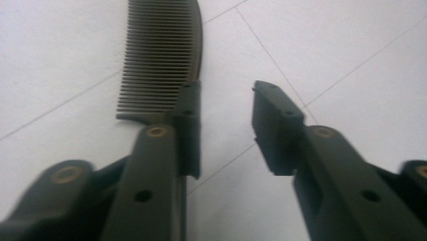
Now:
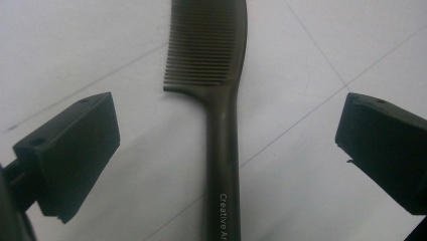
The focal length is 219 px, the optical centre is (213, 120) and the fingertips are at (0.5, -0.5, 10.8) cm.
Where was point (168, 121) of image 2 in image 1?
[122, 147]
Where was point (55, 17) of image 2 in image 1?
[13, 46]
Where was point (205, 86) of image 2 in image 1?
[157, 113]
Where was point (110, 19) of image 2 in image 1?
[67, 47]
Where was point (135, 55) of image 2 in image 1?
[91, 83]
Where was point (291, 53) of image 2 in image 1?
[250, 75]
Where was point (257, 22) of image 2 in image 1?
[215, 44]
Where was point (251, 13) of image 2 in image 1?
[209, 35]
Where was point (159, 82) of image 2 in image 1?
[114, 109]
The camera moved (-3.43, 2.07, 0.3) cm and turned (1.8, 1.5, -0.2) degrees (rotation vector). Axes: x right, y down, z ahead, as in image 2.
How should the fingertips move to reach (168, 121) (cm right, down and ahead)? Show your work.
Same point in image 1: (122, 147)
Lens distortion: small
Without the rotation = (122, 147) rotated by (-1.8, -1.5, 0.2) degrees = (115, 154)
Disparity in x = 115 − 168 = -53 px
Pixels from centre = 115 − 213 = -98 px
Depth = (focal length × move right − pixels from centre × move ahead) / disparity = (219 × (-3.43) − (-98) × 0.3) / (-53) = (-751.17 − (-29.4)) / (-53) = -721.77 / (-53) = 13.6 cm
Right of the camera = (x − centre x) × depth / focal length = (168 − 213) × 13.6 / 219 = -2.8 cm
Down from the camera = (y − centre y) × depth / focal length = (121 − 120) × 13.6 / 219 = 0.1 cm
Offset = (right, down, depth) − fingertips = (-2.8, 0.1, 13.6) − (0.5, -0.5, 10.8) = (-3.3, 0.6, 2.8) cm
Would closing now pinch that exact spot? no
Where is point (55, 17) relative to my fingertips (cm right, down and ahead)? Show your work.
Same point in image 1: (13, 46)
Lens distortion: small
Without the rotation = (13, 46) rotated by (-1.8, -1.5, 0.2) degrees = (5, 51)
Disparity in x = 5 − 55 = -50 px
Pixels from centre = 5 − 213 = -208 px
Depth = (focal length × move right − pixels from centre × move ahead) / disparity = (219 × (-3.43) − (-208) × 0.3) / (-50) = (-751.17 − (-62.4)) / (-50) = -688.77 / (-50) = 13.8 cm
Right of the camera = (x − centre x) × depth / focal length = (55 − 213) × 13.8 / 219 = -10.0 cm
Down from the camera = (y − centre y) × depth / focal length = (17 − 120) × 13.8 / 219 = -6.5 cm
Offset = (right, down, depth) − fingertips = (-10.0, -6.5, 13.8) − (0.5, -0.5, 10.8) = (-10.5, -6.0, 3.0) cm
Would closing now pinch that exact spot? no
